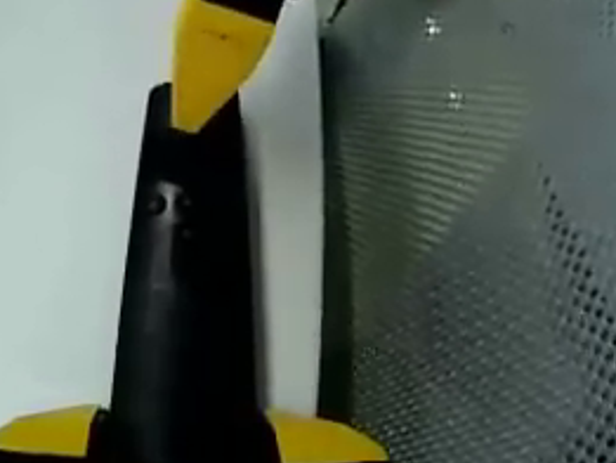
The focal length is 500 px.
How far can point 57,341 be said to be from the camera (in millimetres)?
137

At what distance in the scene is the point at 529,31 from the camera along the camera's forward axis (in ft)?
0.442

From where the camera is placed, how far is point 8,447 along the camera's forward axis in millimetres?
81

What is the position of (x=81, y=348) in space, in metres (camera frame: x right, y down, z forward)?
(-0.066, 0.037, 0.138)

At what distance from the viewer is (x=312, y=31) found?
0.831 feet

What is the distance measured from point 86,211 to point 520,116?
0.149 metres

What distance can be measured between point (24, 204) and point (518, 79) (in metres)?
0.175

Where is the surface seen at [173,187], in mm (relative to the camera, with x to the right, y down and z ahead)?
(-43, -14, 154)

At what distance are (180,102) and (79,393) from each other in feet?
0.309

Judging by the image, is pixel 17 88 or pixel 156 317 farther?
pixel 17 88

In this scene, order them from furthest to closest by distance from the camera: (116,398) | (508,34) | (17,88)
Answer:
(17,88), (508,34), (116,398)

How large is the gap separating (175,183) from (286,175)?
0.048m

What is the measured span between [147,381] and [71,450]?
3.7cm

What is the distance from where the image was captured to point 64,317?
0.466 ft

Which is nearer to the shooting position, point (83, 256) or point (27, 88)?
point (83, 256)

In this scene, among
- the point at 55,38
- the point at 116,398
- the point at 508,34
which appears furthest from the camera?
the point at 55,38

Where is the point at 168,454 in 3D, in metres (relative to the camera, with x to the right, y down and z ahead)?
(-0.031, 0.056, 0.112)

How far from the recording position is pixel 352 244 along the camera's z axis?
184 mm

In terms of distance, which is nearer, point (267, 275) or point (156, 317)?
point (156, 317)

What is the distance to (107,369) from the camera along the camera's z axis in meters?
0.136

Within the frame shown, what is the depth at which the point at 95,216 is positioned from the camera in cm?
16.7

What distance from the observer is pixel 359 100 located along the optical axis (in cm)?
20.7

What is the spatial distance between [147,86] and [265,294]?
119 millimetres
